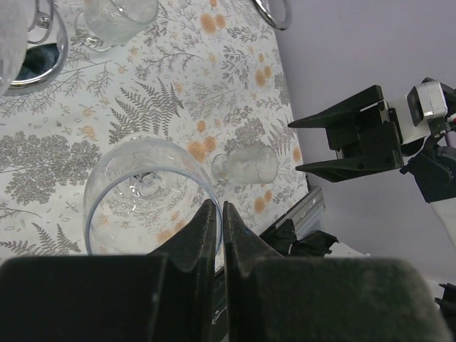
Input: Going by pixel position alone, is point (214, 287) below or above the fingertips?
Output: below
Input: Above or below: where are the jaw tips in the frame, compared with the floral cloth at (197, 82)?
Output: below
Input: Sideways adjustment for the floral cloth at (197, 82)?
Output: left by 49 mm
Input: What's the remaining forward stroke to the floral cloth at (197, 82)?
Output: 390 mm
